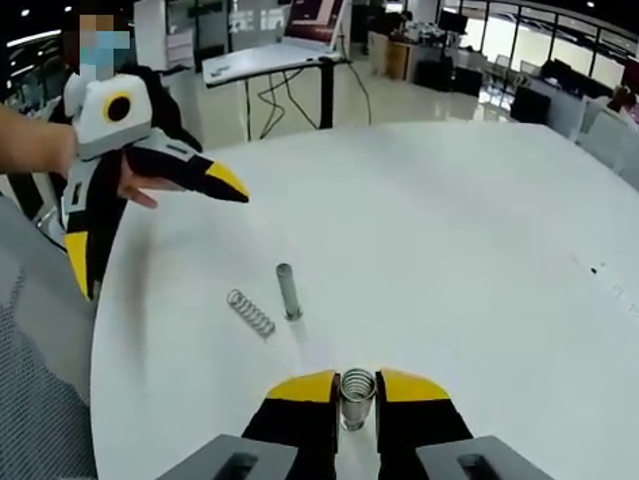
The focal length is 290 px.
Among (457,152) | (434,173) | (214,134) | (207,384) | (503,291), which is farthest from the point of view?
(214,134)

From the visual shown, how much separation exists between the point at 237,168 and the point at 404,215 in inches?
10.78

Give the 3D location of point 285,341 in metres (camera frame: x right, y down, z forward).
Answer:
(-0.028, 0.081, 0.218)

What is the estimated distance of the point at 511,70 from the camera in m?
3.50

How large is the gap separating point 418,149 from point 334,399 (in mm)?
485

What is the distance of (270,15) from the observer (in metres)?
3.98

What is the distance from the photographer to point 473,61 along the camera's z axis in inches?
151.08

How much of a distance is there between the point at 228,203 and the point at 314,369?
250 millimetres

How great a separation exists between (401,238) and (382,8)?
17.897 ft

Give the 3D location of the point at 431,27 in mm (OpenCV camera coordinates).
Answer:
(1844, -3768, 3719)

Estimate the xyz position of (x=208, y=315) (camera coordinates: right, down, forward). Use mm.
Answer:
(-100, 67, 237)

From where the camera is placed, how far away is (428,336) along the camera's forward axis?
214 millimetres

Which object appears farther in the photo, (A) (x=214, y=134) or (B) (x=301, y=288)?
(A) (x=214, y=134)

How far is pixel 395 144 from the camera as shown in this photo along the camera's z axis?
1.632ft

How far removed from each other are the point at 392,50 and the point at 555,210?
5094mm

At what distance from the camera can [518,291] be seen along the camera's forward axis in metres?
0.24

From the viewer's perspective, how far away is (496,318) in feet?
0.71

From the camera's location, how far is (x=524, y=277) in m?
0.25

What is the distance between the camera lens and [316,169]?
424 millimetres

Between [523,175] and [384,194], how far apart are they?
0.30 m

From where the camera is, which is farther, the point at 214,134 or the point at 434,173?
the point at 214,134

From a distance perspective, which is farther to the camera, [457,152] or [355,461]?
[457,152]

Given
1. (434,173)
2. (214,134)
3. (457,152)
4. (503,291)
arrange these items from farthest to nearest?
(214,134) > (457,152) > (434,173) > (503,291)
